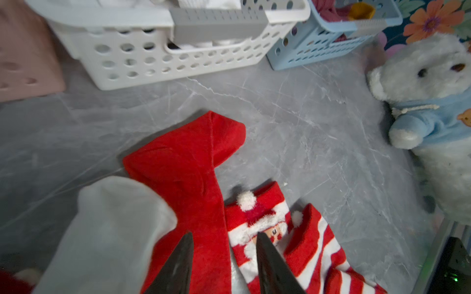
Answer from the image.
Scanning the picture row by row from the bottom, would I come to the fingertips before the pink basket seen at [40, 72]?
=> yes
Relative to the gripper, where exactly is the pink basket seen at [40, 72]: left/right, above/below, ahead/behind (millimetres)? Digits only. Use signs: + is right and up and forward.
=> [-129, 81, 60]
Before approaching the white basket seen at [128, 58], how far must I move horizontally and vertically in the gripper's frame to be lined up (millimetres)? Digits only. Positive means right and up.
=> [-75, 88]
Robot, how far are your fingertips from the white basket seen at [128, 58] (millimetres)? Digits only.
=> 140
